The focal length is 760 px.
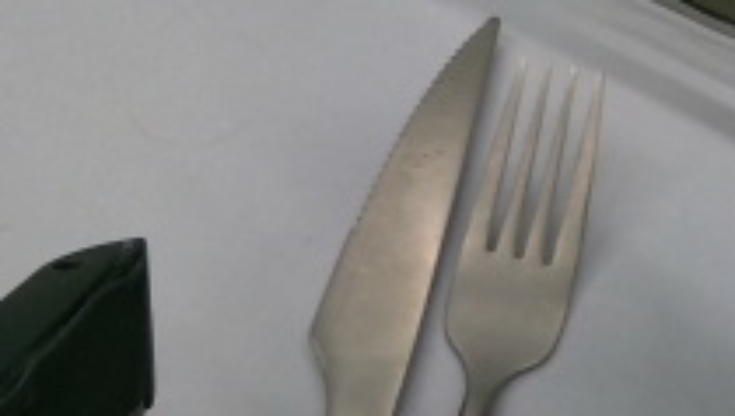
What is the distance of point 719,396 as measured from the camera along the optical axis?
138 mm

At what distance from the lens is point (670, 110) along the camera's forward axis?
7.07 inches

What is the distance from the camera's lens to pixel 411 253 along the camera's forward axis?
0.160 metres

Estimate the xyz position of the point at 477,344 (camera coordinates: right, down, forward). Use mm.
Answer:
(21, 27, 147)

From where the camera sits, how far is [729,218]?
161 millimetres

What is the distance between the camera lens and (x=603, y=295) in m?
0.153

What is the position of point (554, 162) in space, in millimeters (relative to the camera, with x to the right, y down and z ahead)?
(42, -10, 170)

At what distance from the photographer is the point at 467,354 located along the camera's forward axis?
14.6 cm

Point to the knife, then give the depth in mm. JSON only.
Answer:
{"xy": [393, 260], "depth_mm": 159}

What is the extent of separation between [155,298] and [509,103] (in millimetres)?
93

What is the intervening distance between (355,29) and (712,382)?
0.404 feet

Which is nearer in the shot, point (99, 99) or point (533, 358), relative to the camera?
point (533, 358)

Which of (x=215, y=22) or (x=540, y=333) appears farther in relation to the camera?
(x=215, y=22)

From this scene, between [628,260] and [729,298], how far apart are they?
21 mm

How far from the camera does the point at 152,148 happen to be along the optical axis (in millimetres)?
186

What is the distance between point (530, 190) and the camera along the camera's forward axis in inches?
6.63

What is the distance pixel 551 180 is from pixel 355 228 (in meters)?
0.045

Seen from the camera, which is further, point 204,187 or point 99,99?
point 99,99
